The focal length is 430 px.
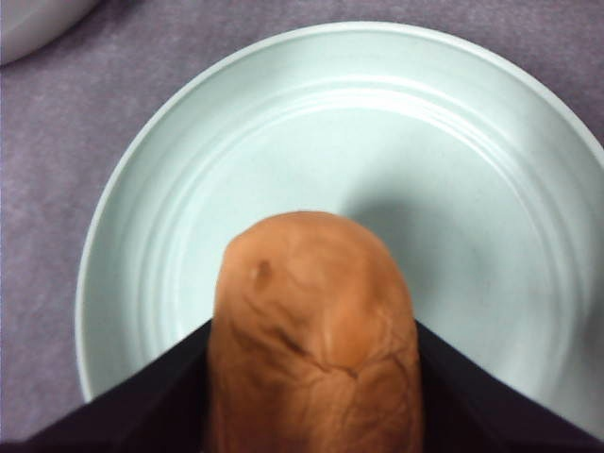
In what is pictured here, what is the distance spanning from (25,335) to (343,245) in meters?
0.193

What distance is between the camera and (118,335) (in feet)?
0.578

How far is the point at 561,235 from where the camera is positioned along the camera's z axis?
0.468ft

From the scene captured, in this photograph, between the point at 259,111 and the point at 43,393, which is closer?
the point at 259,111

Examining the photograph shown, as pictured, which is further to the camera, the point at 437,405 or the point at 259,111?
the point at 259,111

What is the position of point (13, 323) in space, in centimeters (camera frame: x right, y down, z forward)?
(-14.6, 4.8, 21.1)

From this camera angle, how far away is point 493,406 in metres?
0.071

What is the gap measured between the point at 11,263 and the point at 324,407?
208 mm

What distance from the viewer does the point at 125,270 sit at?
0.180 m

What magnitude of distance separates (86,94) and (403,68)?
161 mm

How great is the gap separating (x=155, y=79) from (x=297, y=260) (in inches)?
6.41

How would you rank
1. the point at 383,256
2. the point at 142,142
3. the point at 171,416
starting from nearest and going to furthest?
the point at 171,416, the point at 383,256, the point at 142,142

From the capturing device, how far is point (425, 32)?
15.0cm

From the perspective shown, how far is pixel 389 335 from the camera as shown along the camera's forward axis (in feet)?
0.278

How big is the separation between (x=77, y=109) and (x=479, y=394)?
226 millimetres

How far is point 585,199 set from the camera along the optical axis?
5.40 inches

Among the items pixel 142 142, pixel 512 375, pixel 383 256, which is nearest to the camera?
pixel 383 256

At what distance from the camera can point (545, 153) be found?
142 mm

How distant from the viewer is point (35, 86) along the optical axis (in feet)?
0.756

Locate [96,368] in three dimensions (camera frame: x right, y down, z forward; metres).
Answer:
(-0.084, 0.057, 0.169)

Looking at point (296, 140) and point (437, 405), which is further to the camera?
point (296, 140)

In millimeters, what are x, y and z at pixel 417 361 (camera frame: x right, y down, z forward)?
(23, 29, 91)
